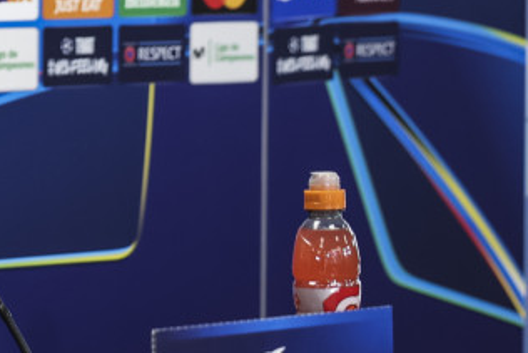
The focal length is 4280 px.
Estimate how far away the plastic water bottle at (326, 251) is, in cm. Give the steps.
Opposite edges: (322, 171), (328, 312)
True size: about 12.5 cm
Size in pixels = sqrt((328 - 322)^2 + (312 - 171)^2) = 141 px
Depth = focal length * true size / size in pixels = 4280 * 12.5 / 141 = 379.4 cm
